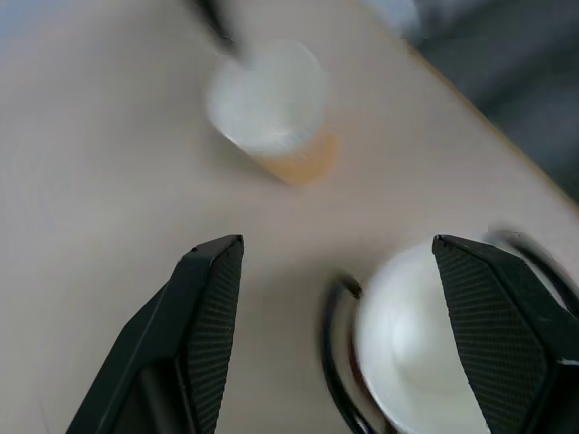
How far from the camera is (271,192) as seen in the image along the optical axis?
1.045 feet

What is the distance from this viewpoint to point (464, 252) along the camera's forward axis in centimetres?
8.6

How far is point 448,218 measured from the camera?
277 millimetres

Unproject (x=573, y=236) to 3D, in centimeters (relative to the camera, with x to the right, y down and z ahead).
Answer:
(18.4, 1.2, 25.1)

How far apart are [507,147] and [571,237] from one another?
7.5 centimetres

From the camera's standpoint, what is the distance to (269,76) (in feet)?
0.898

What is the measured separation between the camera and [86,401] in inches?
2.29

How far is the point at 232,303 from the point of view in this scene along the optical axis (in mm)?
91

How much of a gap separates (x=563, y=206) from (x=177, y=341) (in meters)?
0.282

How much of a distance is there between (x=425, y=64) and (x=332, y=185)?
0.425 feet

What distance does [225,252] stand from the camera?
0.085 metres

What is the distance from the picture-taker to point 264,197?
1.045ft

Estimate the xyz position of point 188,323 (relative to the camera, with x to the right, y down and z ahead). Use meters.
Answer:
(-0.016, 0.017, 0.064)

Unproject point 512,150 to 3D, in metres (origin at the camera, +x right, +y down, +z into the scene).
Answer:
(0.160, -0.048, 0.280)

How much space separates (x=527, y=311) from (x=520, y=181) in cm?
24.3

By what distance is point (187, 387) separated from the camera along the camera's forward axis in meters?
0.064

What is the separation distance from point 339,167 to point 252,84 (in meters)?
0.092
